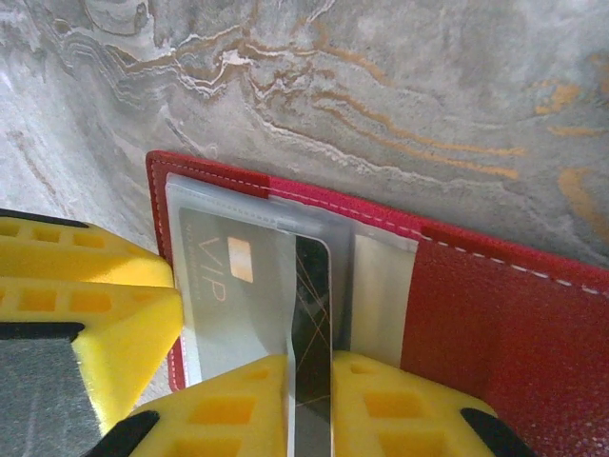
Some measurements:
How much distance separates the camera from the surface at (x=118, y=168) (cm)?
15 centimetres.

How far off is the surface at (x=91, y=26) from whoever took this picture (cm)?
14 centimetres.

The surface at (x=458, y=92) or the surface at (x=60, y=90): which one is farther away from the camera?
The surface at (x=60, y=90).

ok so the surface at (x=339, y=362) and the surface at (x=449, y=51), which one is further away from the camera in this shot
The surface at (x=339, y=362).

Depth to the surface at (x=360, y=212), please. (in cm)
8 centimetres.

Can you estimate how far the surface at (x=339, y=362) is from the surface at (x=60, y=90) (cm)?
18 centimetres.

